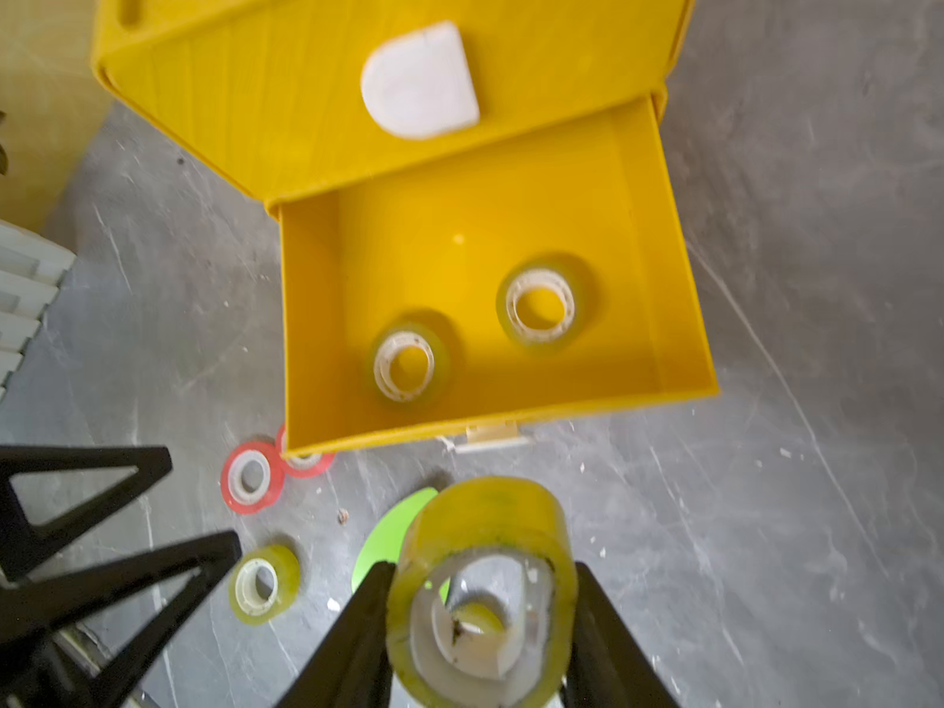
1. Which direction, left or right, in the image should the red tape roll seen at x=245, y=500 be carried to place it onto the yellowish tape roll seen at x=493, y=514?
Right
2. When the yellowish tape roll seen at x=493, y=514 and the red tape roll seen at x=245, y=500 are slid together sideways, which edge of the yellowish tape roll seen at x=493, y=514 makes contact, right or left?
Left
3. If the camera moved only as far as the yellowish tape roll seen at x=493, y=514 is away, would it still fall short of the red tape roll seen at x=245, y=500?
Yes
